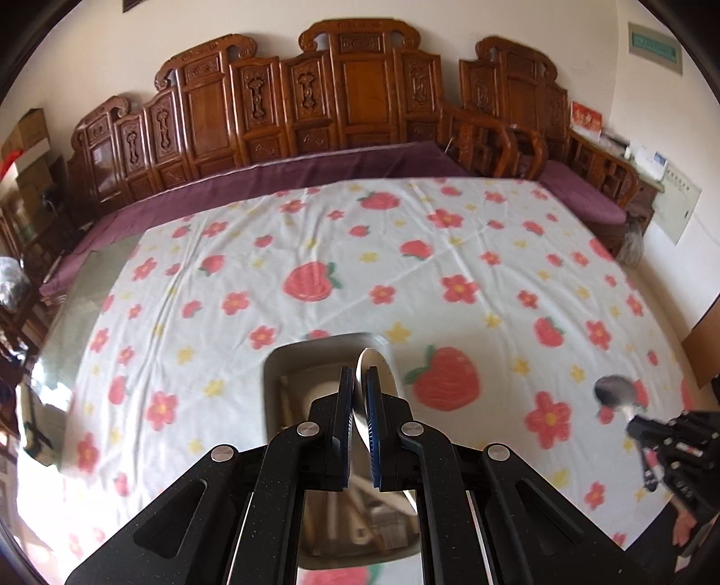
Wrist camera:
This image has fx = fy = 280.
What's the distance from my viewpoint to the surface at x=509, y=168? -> 0.665 metres
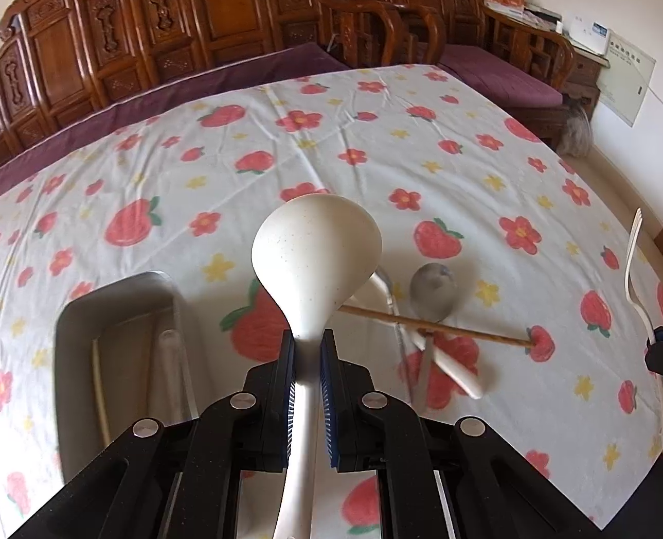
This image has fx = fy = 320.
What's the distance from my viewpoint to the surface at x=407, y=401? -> 0.215 metres
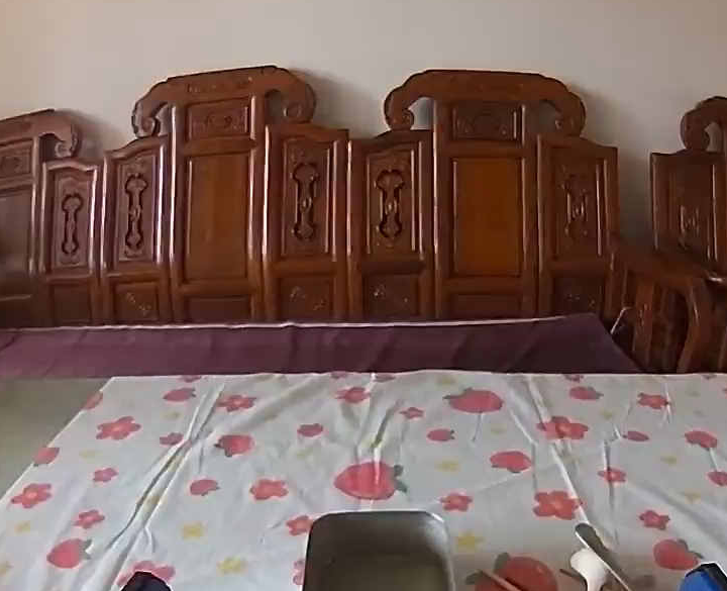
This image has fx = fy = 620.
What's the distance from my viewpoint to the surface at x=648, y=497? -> 0.619 metres
